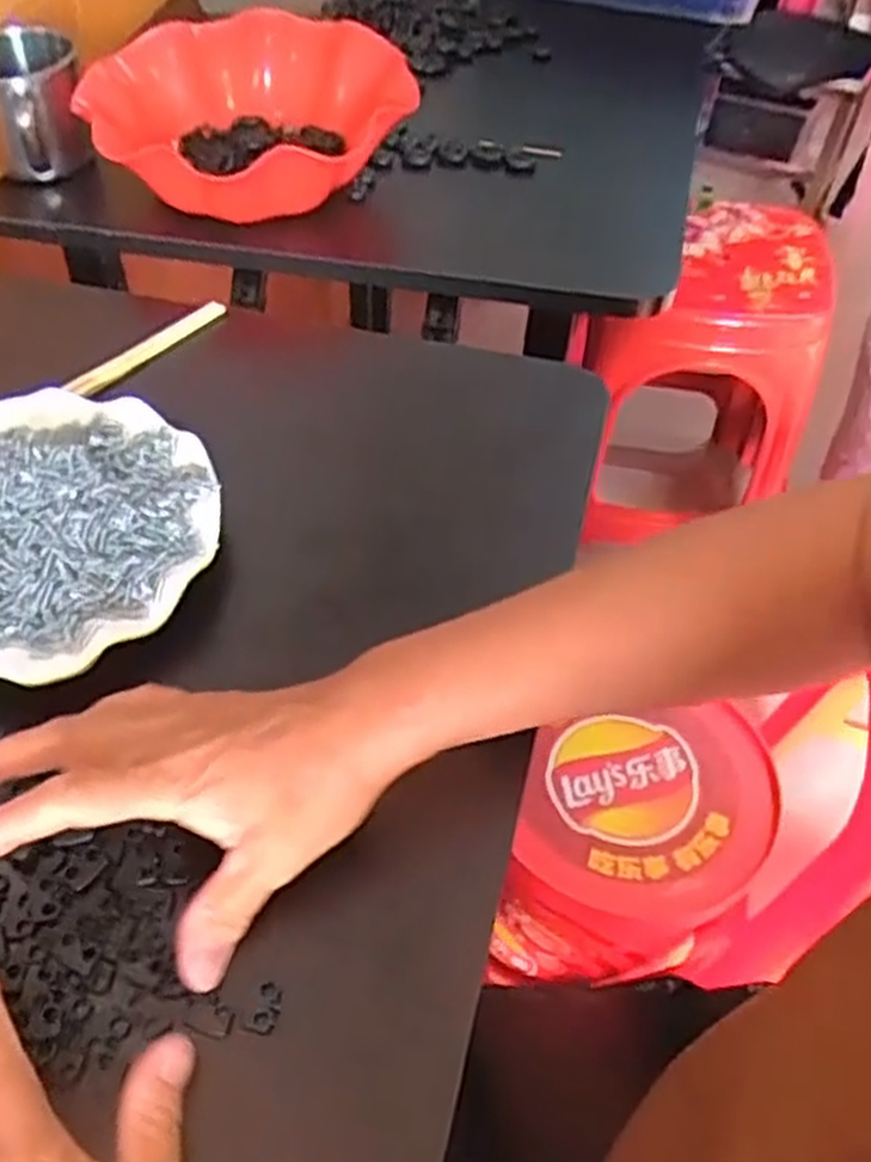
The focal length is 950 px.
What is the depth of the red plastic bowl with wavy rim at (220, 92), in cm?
67.6
